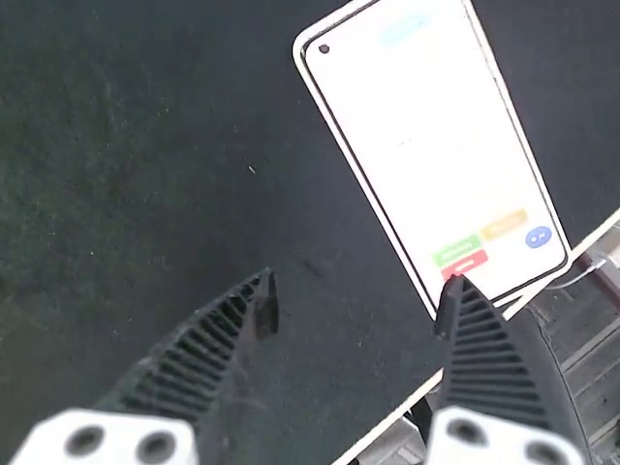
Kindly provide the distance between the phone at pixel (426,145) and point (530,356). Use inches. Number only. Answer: 5.2
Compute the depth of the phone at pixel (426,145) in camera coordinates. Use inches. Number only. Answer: 8.1
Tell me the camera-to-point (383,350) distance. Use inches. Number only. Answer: 9.5
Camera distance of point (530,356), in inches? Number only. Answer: 3.7
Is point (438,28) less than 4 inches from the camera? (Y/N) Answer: N
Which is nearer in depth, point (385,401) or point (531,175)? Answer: point (531,175)
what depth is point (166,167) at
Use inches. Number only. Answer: 8.3
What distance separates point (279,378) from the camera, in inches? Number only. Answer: 9.7
